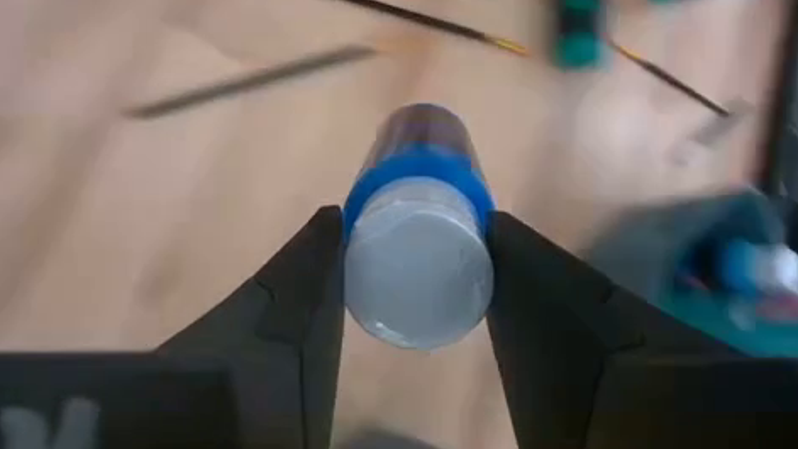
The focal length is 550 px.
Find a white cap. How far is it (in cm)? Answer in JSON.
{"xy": [419, 266], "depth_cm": 9.0}
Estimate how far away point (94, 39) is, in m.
0.244
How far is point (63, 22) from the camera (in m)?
0.239
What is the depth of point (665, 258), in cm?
32.3
